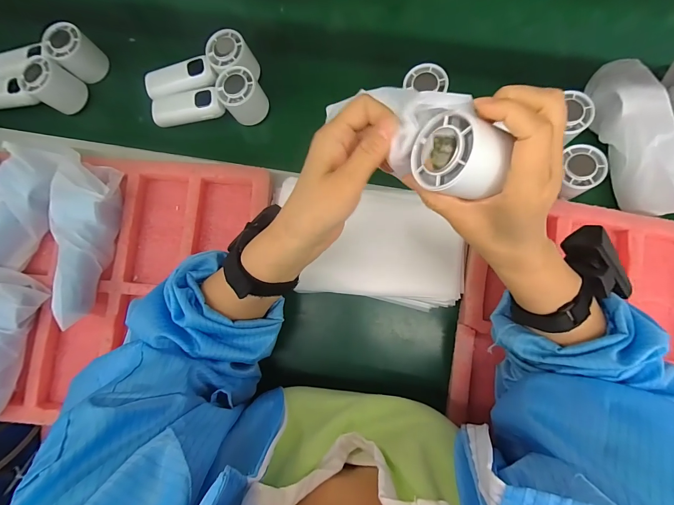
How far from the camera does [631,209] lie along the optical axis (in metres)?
0.411

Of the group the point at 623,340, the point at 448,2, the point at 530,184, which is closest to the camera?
the point at 530,184

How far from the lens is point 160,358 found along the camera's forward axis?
10.69 inches

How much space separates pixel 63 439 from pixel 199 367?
0.099m

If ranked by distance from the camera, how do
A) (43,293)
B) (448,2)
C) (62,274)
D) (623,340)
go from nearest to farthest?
(623,340)
(62,274)
(43,293)
(448,2)

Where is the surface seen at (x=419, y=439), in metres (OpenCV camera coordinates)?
(0.068, 0.157, 0.280)

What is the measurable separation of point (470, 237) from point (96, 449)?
291 millimetres

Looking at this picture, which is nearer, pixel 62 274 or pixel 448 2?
pixel 62 274

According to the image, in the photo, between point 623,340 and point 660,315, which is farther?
point 660,315

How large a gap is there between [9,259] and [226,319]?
33.0 centimetres

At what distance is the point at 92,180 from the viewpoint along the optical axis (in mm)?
372

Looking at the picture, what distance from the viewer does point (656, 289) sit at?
409 millimetres

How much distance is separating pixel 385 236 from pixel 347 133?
21.7 cm

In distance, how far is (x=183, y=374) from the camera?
0.259 m

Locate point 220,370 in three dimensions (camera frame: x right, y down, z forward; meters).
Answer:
(-0.110, 0.110, 0.307)

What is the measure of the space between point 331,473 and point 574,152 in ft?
1.401

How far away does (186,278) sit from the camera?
1.013 ft

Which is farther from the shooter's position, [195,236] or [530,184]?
[195,236]

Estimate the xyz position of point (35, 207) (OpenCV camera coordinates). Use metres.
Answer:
(-0.365, -0.055, 0.386)

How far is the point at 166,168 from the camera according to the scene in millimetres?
417

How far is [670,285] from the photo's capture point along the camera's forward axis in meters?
0.411

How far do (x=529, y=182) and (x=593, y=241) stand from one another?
0.139 metres

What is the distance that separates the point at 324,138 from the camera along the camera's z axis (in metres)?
0.236
